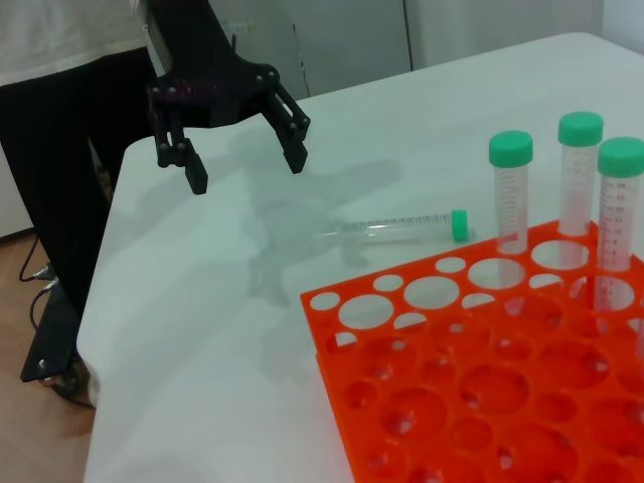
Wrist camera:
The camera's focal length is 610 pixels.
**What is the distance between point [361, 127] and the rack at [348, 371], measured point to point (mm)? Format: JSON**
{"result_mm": 430}

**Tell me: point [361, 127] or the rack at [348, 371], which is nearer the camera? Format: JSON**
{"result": "rack at [348, 371]"}

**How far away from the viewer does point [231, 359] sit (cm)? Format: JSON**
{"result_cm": 39.9}

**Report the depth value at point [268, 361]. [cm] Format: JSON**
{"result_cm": 39.2}

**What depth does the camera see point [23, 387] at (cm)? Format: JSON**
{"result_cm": 169.9}

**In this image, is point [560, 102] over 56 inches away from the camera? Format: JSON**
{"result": false}

